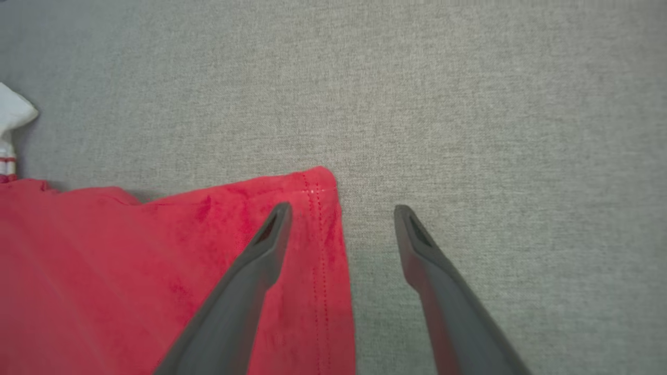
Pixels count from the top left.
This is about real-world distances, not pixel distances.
The distance separating point (354,137) and point (455,104) is roughly 54 millimetres.
The estimated depth of point (348,197) from the camera is 132 millimetres.
A straight line from point (558,17) to point (396,73) would be 92 millimetres long.
In this image, the depth of point (258,138) is roughly 148 millimetres.
The range from the camera to point (558,17) is 131 millimetres.
The image puts point (455,104) at a depth of 131 millimetres.
The distance between the camera and point (396,73) comes out to 141 millimetres.
